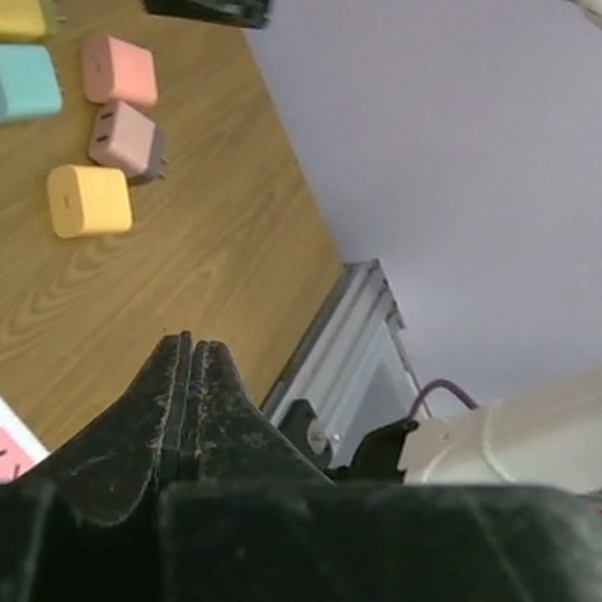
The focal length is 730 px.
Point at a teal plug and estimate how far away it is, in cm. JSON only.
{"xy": [13, 84], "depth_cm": 40.3}
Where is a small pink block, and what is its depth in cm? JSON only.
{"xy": [116, 66], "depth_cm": 47.6}
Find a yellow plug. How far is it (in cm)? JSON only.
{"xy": [8, 4], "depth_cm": 40.9}
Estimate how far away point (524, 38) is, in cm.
60.4
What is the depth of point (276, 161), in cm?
68.0
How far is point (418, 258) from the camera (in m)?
0.764
